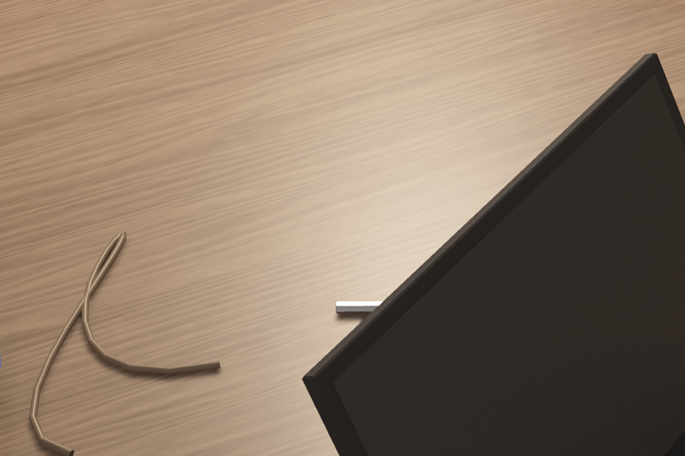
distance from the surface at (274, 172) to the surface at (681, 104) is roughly 1 foot
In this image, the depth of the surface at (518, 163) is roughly 5 feet.
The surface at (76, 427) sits 4 feet from the camera.
